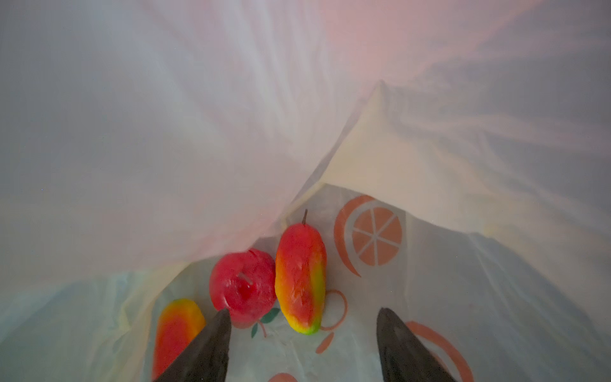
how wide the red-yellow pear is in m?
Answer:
0.044 m.
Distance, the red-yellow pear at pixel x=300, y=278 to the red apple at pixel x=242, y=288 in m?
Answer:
0.057 m.
